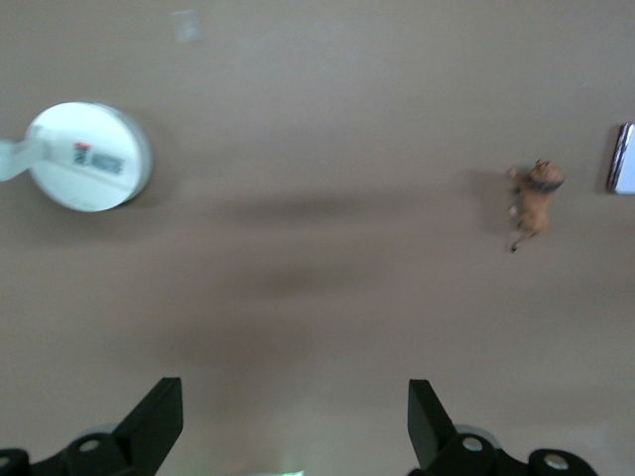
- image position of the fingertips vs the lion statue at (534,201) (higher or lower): lower
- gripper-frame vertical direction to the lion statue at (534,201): up
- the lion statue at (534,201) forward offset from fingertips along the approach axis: 29.6 centimeters
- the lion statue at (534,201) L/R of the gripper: right
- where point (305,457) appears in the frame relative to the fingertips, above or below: below
